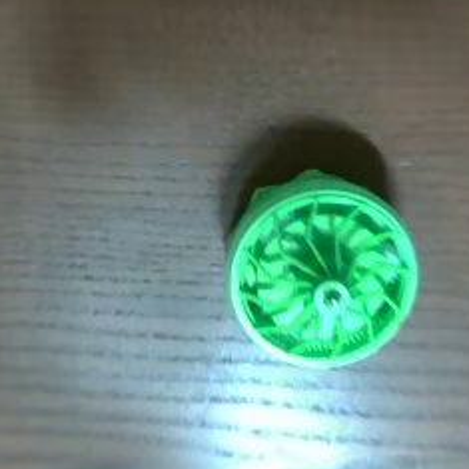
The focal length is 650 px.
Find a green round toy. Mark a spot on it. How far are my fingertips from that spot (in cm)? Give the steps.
Where the fingertips would meet: pixel (206, 408), depth ~ 9.5 cm
Green round toy: pixel (324, 264), depth ~ 16.9 cm
Forward = object depth - fingertip depth = 16.9 - 9.5 = 7.4 cm
Right of the fingertips ~ 3.0 cm
Down from the fingertips ~ -1.2 cm
Total distance = sqrt(forward**2 + right**2 + down**2) = sqrt(7.4**2 + 3.0**2 + (-1.2)**2) = 8.1 cm
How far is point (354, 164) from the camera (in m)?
0.19
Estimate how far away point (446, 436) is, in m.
0.21
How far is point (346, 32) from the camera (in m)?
0.18
